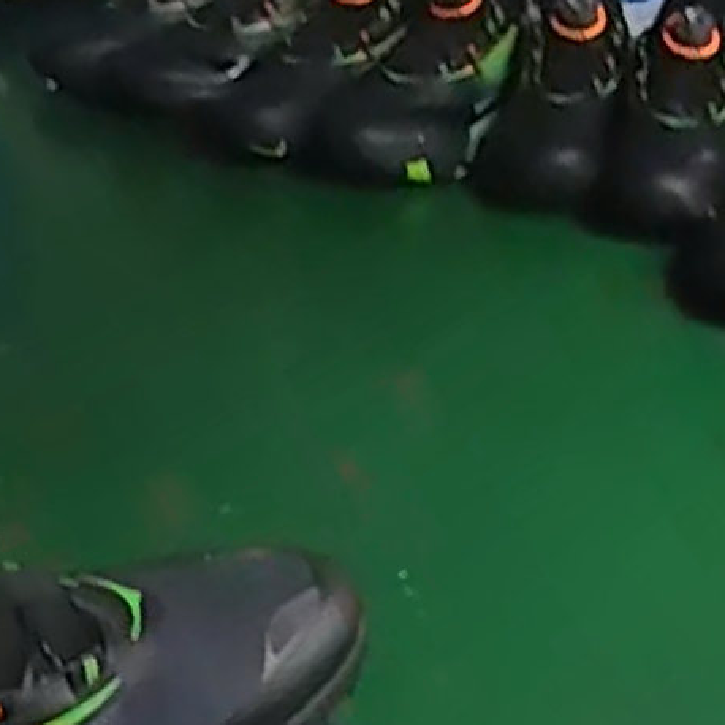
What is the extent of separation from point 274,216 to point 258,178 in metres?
0.032

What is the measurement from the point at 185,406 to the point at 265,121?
0.815 ft

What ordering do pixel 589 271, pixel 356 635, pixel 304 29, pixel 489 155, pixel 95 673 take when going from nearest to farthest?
pixel 95 673
pixel 356 635
pixel 589 271
pixel 489 155
pixel 304 29

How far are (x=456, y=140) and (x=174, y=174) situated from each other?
27.8 centimetres

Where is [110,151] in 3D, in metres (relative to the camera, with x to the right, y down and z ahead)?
(-0.224, -0.188, 1.137)

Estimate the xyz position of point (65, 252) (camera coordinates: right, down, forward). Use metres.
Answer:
(-0.267, -0.099, 1.154)

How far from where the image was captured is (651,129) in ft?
2.975

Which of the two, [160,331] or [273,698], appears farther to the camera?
[160,331]

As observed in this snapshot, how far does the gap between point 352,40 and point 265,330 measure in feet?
0.801

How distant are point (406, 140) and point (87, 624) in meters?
0.631

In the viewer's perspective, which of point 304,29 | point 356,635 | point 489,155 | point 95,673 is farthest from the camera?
point 304,29

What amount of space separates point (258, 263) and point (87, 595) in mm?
685

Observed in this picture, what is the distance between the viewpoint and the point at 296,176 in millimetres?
984

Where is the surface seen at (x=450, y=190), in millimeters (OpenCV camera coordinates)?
(67, -130, 959)

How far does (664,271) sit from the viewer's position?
33.81 inches

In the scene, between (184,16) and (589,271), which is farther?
(184,16)

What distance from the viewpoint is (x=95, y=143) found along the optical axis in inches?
44.85

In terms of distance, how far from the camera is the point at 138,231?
1132 mm

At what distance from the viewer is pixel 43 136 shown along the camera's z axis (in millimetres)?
1139

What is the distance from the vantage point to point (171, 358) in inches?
42.99

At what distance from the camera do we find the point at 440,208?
3.117 feet

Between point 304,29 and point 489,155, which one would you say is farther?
point 304,29

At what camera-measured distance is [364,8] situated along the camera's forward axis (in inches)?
40.50
